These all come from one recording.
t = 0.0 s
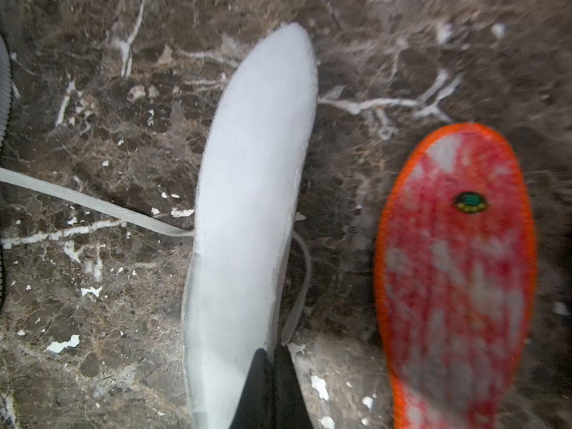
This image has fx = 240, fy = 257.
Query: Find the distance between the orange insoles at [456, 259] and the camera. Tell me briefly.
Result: Somewhere near 135 millimeters.
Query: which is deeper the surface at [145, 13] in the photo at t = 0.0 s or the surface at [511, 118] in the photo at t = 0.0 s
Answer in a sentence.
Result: The more distant is the surface at [145, 13] in the photo at t = 0.0 s.
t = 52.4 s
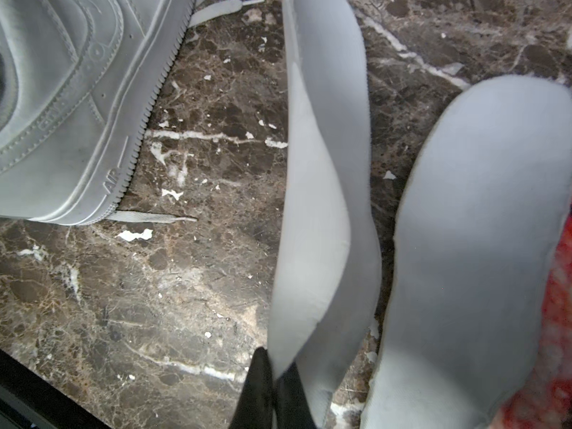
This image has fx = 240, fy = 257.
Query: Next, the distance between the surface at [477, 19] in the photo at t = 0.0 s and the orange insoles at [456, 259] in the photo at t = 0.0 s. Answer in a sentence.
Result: It's about 143 millimeters.
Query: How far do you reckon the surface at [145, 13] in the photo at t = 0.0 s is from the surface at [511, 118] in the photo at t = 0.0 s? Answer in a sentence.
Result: It comes to 275 millimeters.
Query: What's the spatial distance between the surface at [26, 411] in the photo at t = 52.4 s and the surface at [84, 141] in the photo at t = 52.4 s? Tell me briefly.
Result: About 219 millimeters, straight-line.
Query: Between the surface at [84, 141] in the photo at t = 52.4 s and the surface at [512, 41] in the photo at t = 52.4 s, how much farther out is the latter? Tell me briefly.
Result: 38 millimeters farther.
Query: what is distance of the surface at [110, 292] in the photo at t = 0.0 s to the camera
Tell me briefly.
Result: Approximately 171 millimeters.
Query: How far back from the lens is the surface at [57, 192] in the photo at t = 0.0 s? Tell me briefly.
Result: Close to 187 millimeters.
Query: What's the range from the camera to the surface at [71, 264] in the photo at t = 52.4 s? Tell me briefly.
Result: Somewhere near 191 millimeters.
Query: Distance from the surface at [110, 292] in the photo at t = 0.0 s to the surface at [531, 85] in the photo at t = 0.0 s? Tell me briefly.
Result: 306 millimeters
